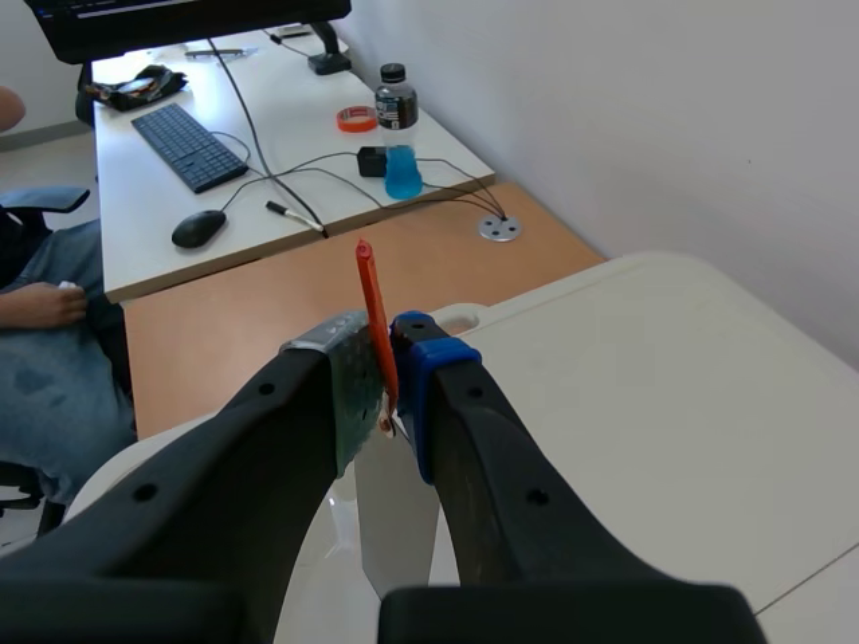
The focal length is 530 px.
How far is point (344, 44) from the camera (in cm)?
148.6
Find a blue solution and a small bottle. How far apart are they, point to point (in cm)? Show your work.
Blue solution: pixel (404, 181), depth ~ 94.2 cm
Small bottle: pixel (397, 113), depth ~ 83.5 cm
Offset in the image plane ~ 8.2 cm
Depth offset = 94.2 - 83.5 = 10.7 cm
Straight-line distance = sqrt(offset in the image plane**2 + depth offset**2) = sqrt(8.2**2 + 10.7**2) = 13.5 cm
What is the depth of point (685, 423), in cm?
36.9
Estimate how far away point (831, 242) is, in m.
0.511
